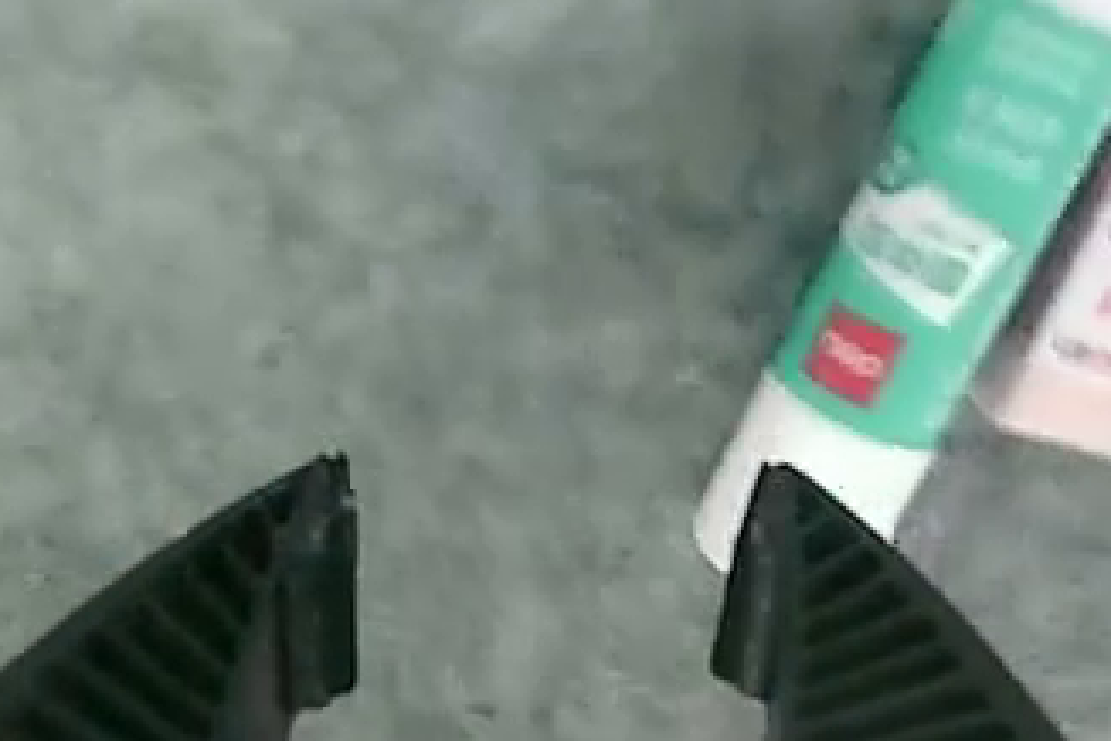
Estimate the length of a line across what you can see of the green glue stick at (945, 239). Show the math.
Real size: about 2.0 cm
Edges: (857, 194), (1024, 279)
Size in the image = sqrt((1024 - 857)^2 + (279 - 194)^2) = 187 px
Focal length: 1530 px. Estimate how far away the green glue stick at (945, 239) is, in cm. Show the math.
Depth = focal length * real size / size in the image = 1530 * 2.0 / 187 = 16.4 cm
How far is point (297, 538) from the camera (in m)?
0.122
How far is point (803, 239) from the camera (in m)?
0.179
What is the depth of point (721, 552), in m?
0.185
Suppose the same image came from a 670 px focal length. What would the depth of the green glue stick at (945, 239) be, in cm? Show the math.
Depth = focal length * real size / size in the image = 670 * 2.0 / 187 = 7.2 cm
